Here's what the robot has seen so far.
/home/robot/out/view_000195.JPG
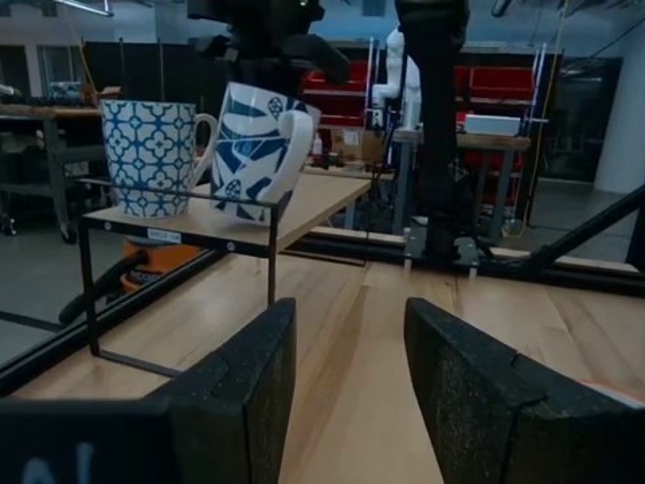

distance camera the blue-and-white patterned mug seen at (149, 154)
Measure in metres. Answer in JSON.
{"answer_m": 0.39}

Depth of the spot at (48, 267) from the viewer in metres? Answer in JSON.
{"answer_m": 2.82}

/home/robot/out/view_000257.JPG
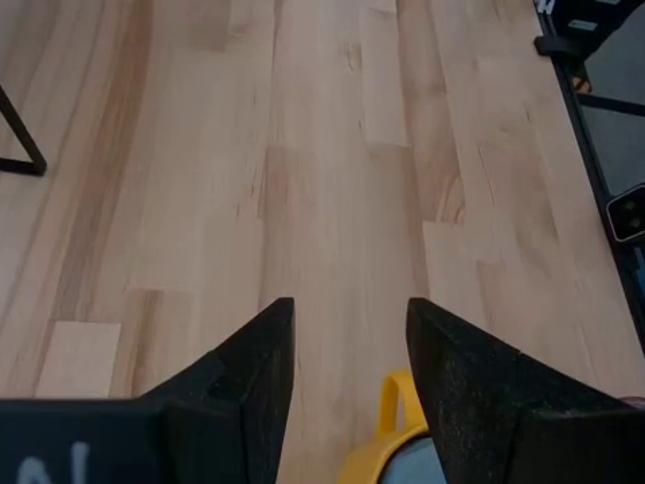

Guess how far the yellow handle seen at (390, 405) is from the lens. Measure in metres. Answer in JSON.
{"answer_m": 0.26}

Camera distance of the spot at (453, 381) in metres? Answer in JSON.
{"answer_m": 0.08}

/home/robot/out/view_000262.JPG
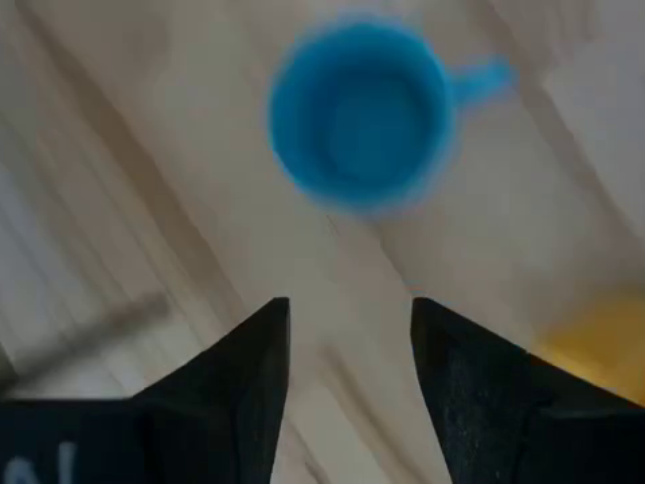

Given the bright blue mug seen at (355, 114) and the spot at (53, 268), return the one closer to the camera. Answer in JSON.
{"answer": "bright blue mug seen at (355, 114)"}

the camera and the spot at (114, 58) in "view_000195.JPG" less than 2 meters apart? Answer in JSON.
{"answer": false}

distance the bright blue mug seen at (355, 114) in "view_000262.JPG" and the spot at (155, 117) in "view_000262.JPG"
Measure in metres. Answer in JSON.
{"answer_m": 0.15}

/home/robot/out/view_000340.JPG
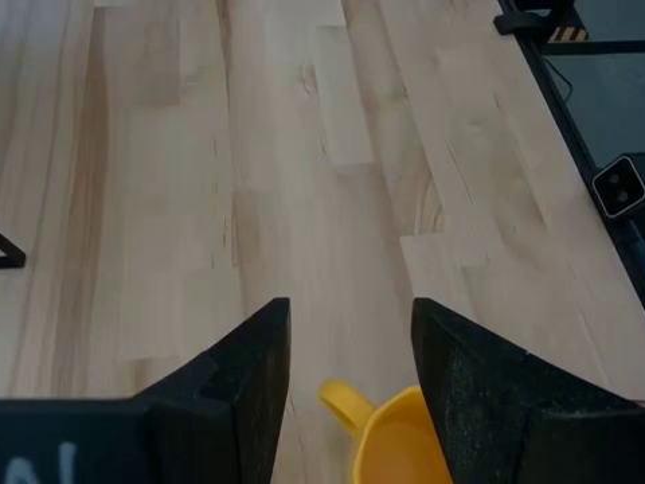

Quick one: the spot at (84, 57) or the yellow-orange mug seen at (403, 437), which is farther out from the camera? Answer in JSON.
{"answer": "spot at (84, 57)"}

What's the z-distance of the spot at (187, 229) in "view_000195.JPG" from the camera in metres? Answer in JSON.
{"answer_m": 0.38}

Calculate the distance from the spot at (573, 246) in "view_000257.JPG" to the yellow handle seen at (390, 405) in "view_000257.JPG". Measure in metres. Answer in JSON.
{"answer_m": 0.26}

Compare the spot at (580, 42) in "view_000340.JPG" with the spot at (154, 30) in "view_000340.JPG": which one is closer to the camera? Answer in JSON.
{"answer": "spot at (154, 30) in \"view_000340.JPG\""}

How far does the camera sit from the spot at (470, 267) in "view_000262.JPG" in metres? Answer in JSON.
{"answer_m": 0.30}

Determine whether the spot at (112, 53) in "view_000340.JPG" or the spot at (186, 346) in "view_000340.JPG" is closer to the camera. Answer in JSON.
{"answer": "spot at (186, 346) in \"view_000340.JPG\""}

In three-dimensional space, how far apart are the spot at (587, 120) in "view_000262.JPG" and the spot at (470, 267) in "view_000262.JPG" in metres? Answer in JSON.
{"answer_m": 0.12}

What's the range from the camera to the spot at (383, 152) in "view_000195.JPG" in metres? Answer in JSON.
{"answer_m": 2.61}

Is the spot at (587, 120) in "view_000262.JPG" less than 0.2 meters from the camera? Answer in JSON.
{"answer": false}

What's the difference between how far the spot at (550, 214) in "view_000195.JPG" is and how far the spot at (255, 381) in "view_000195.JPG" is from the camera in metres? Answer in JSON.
{"answer_m": 3.64}

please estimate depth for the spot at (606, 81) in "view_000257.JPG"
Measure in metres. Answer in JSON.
{"answer_m": 1.96}

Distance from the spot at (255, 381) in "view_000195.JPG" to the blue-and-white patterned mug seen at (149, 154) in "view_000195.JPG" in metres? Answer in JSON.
{"answer_m": 0.37}

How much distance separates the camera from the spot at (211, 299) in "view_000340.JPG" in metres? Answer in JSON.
{"answer_m": 0.34}

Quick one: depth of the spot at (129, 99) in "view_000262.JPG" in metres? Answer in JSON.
{"answer_m": 0.33}

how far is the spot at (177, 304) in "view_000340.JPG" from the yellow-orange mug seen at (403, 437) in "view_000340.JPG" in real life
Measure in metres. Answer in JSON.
{"answer_m": 0.20}

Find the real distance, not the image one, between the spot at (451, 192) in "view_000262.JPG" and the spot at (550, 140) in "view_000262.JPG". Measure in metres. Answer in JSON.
{"answer_m": 0.07}

